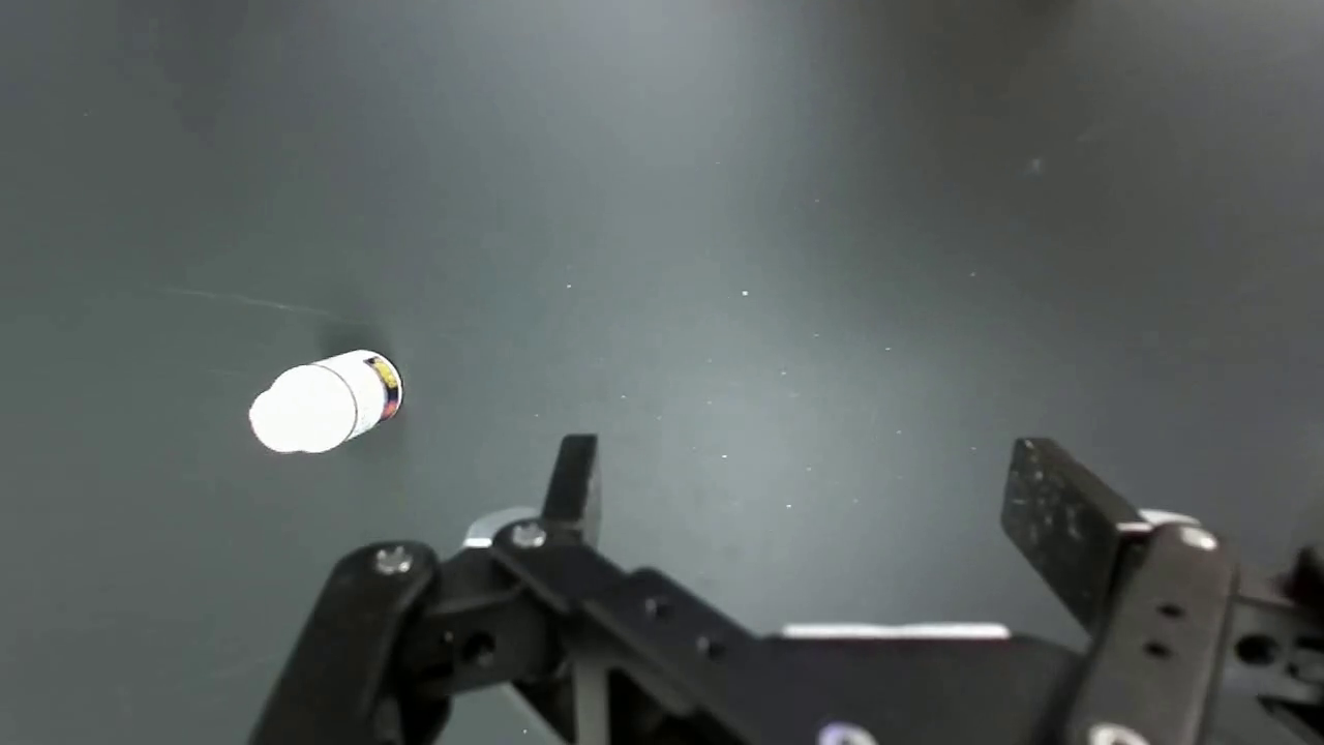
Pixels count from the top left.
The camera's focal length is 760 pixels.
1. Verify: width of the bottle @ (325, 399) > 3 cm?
Yep.
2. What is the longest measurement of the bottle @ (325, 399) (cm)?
About 10.7 cm, I think.
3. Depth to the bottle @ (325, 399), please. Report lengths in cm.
It's about 48.2 cm away.
